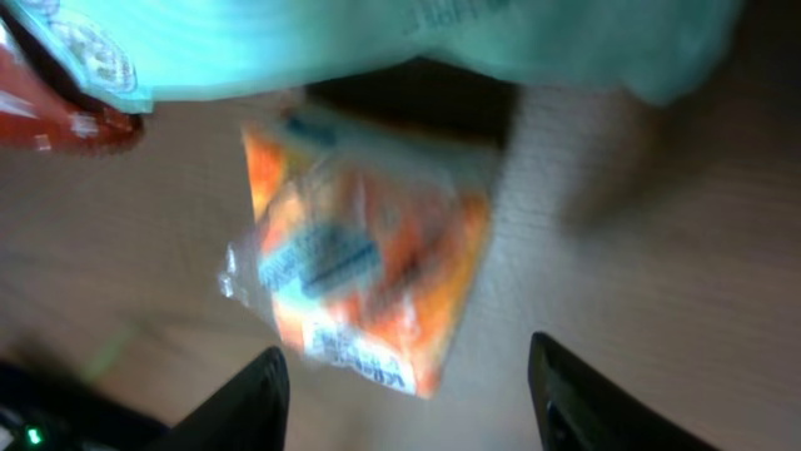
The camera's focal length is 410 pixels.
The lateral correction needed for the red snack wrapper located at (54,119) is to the left.
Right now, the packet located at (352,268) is 3 centimetres from the gripper tips.
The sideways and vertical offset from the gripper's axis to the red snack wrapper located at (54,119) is 9 centimetres to the left and 5 centimetres up.
